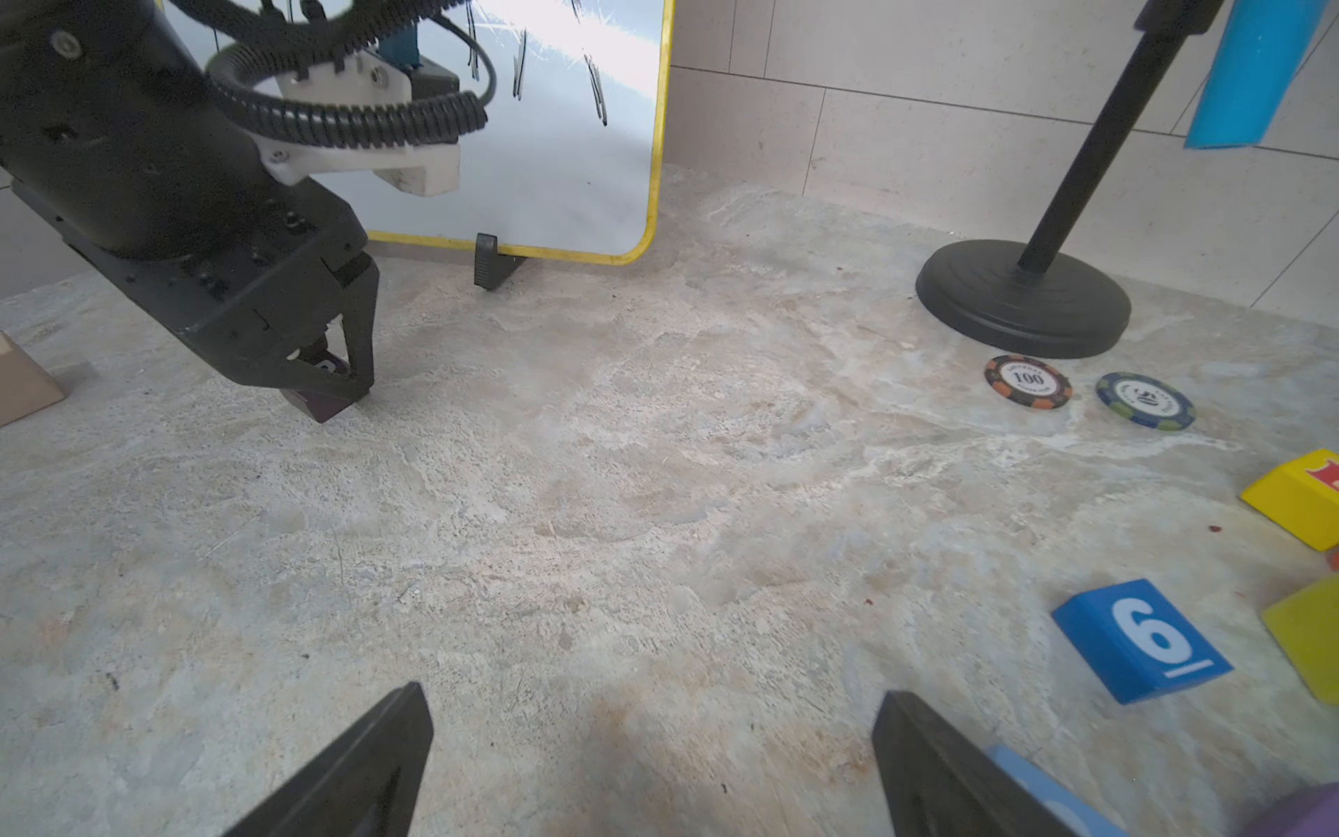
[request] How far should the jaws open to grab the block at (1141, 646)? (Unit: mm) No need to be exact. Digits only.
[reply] 33
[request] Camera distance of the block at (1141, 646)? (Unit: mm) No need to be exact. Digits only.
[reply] 149
